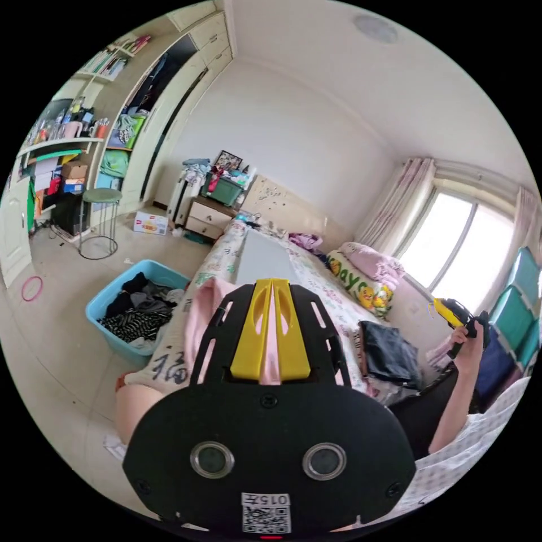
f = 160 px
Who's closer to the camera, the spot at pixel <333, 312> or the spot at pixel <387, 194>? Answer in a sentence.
The spot at pixel <333, 312> is closer to the camera.
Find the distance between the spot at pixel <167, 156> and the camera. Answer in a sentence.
The spot at pixel <167, 156> sits about 1.65 meters away.
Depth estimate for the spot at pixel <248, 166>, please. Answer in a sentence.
Its depth is about 1.96 meters.
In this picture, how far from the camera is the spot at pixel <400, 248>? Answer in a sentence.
Its depth is about 1.94 meters.
